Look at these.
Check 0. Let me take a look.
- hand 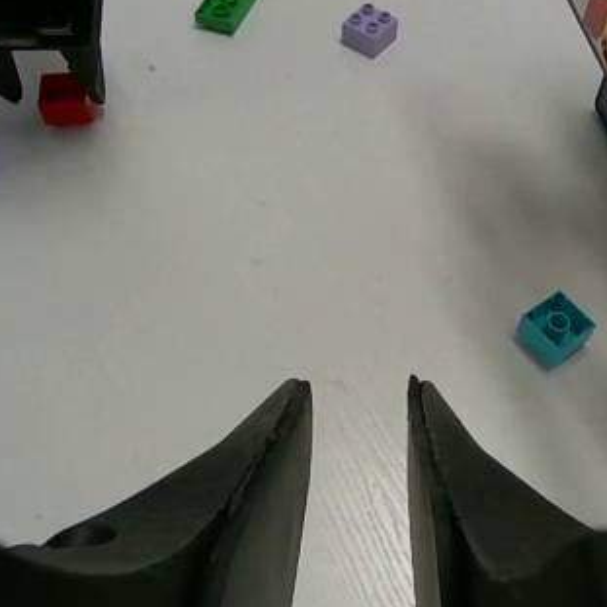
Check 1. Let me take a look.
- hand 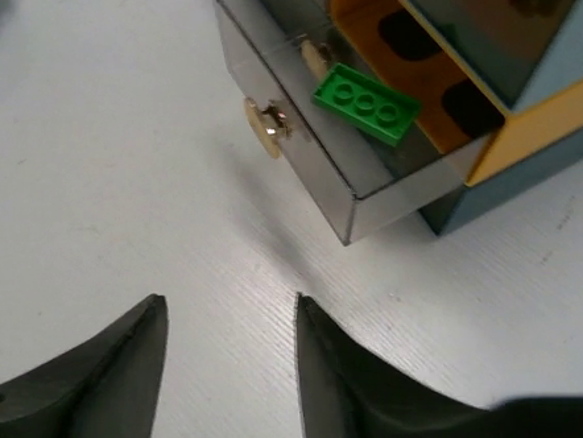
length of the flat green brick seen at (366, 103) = 0.067 metres
